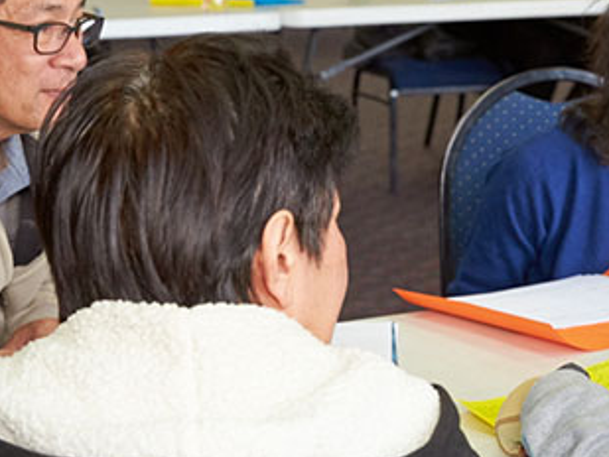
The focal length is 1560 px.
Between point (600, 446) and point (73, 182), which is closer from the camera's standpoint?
point (73, 182)

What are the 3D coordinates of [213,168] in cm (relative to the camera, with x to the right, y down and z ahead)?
(-6, -4, 106)

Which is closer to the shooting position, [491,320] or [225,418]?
[225,418]

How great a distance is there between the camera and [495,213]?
7.86 feet

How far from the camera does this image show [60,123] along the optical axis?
112 centimetres

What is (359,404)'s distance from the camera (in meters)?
1.02

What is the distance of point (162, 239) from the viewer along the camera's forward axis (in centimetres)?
107

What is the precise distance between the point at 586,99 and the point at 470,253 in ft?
1.03

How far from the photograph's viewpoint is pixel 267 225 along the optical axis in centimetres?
108

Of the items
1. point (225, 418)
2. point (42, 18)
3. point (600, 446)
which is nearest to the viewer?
point (225, 418)

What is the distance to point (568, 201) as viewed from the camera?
2.38m

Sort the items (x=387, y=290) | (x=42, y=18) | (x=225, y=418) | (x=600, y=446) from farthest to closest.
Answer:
1. (x=387, y=290)
2. (x=42, y=18)
3. (x=600, y=446)
4. (x=225, y=418)

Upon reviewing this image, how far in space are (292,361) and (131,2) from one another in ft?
12.3

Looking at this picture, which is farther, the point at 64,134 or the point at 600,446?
the point at 600,446

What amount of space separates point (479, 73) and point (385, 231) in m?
0.65

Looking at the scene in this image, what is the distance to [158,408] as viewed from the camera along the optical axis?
0.99m

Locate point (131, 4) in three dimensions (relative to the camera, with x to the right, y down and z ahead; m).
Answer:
(-0.50, -0.65, 4.61)

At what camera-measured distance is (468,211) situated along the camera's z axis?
2568 millimetres

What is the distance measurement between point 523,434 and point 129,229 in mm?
574

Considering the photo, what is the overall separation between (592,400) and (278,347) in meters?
0.55

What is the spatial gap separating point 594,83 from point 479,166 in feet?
1.05

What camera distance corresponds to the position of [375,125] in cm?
665

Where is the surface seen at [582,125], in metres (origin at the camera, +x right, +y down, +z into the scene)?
(0.43, -0.16, 2.41)
